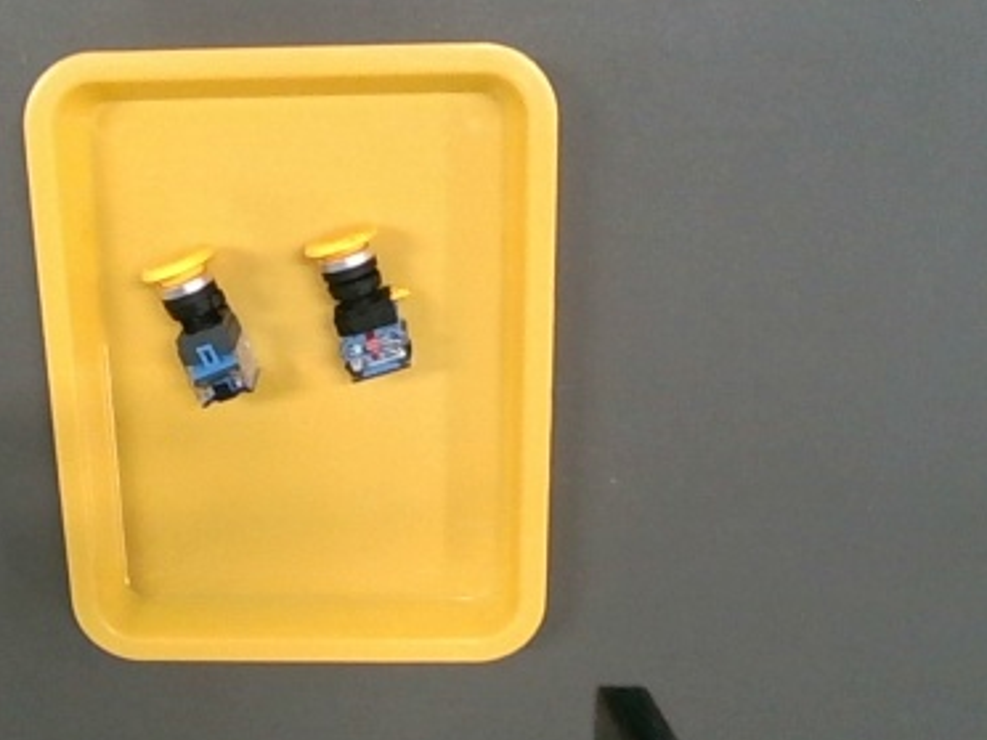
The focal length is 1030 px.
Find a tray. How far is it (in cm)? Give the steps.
Pixel: (319, 515)
Endpoints: (290, 49), (290, 659)
Size in pixels = 659 - 49 = 610 px
True size: about 33.4 cm
Depth = focal length * true size / size in pixels = 1030 * 33.4 / 610 = 56.4 cm
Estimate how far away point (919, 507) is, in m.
0.569
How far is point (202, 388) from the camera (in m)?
0.535
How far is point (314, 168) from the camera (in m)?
0.539
